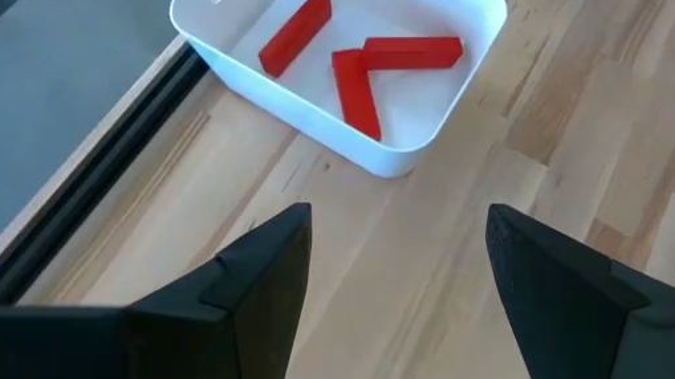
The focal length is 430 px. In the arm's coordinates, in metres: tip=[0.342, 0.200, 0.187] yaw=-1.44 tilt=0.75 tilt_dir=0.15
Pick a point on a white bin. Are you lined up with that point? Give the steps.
White bin: pixel (386, 5)
Going straight down, the gripper lands at: (388, 293)
Error right in the image ≈ 0.001 m
Error up in the image ≈ 0.226 m
Image right, in the arm's axes = (cos(yaw), sin(yaw)) = (cos(-1.44), sin(-1.44)) = (0.130, -0.991)
Image up, in the arm's axes = (-sin(yaw), cos(yaw)) = (0.991, 0.130)
Move = error right * image right + error up * image up = 0.001 * (0.130, -0.991) + 0.226 * (0.991, 0.130) = (0.224, 0.028) m
Target = tip + move = (0.342, 0.200) + (0.224, 0.028) = (0.566, 0.228) m
Length of the move = sqrt(0.224^2 + 0.028^2) = 0.226 m
Lined up (within 0.02 m)? 0.226 >= 0.02, so no
